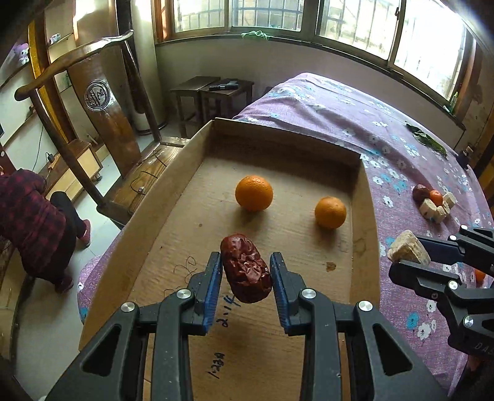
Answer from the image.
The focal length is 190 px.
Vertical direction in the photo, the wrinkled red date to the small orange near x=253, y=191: up.
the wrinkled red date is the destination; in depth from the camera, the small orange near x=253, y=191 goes closer
